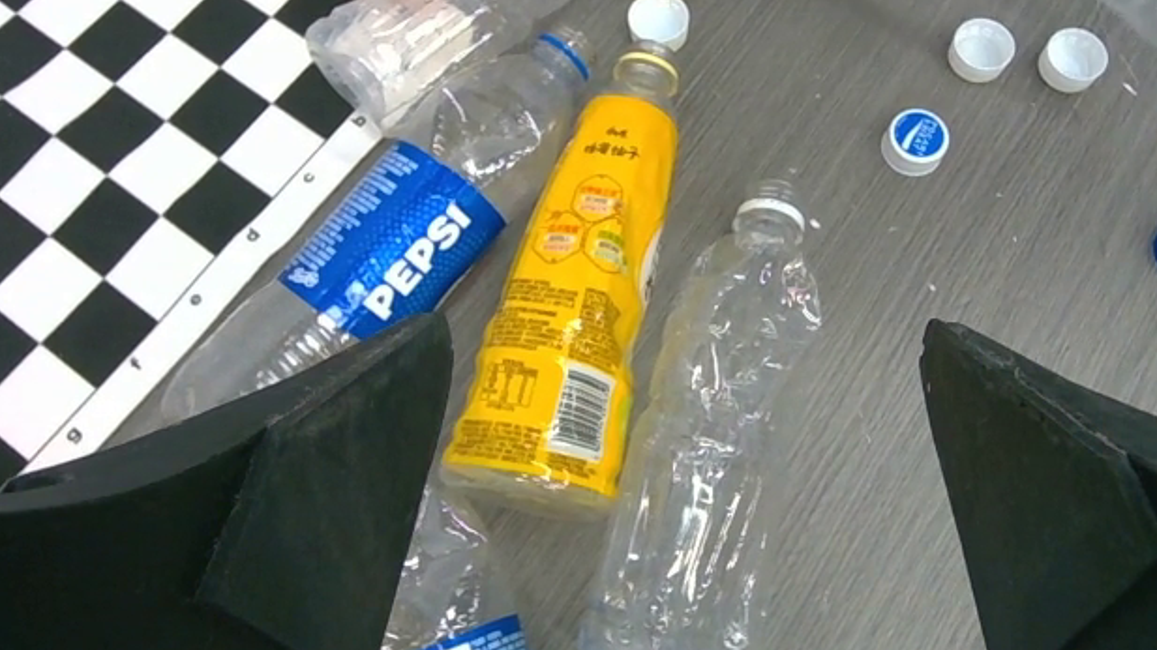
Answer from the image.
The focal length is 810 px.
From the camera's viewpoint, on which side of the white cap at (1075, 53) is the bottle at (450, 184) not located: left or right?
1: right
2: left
1

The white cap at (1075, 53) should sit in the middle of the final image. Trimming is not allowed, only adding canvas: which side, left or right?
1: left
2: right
2

